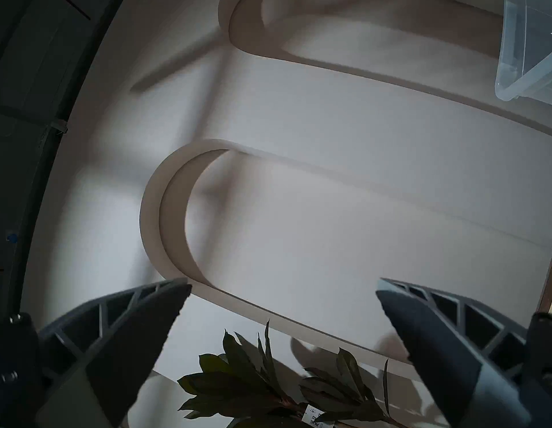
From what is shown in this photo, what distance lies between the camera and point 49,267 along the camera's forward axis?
5.380ft

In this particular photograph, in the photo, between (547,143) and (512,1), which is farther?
(547,143)

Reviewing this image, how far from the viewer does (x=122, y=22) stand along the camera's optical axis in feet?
5.466

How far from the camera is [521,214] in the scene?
44.20 inches

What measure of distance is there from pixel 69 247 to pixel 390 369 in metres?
1.902

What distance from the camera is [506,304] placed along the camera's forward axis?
1237 mm

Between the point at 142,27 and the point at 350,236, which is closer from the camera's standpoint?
the point at 350,236

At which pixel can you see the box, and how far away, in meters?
(522, 41), 0.358 meters

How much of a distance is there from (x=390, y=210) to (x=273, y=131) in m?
0.720

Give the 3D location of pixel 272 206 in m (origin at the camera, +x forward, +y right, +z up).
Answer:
(1.541, -0.022, 0.041)

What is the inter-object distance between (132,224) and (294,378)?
3.812ft

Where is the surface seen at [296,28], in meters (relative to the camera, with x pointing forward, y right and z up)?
(1.595, 0.123, 1.136)

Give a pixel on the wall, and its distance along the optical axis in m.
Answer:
(282, 292), 1.502 m

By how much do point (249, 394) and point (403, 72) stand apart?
5.720 ft

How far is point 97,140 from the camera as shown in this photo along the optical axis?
1614 millimetres

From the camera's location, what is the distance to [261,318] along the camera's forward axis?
4.543 feet

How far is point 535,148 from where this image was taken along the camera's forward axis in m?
1.110

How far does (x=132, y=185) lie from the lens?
153.6 centimetres

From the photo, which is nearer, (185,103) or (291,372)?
(291,372)
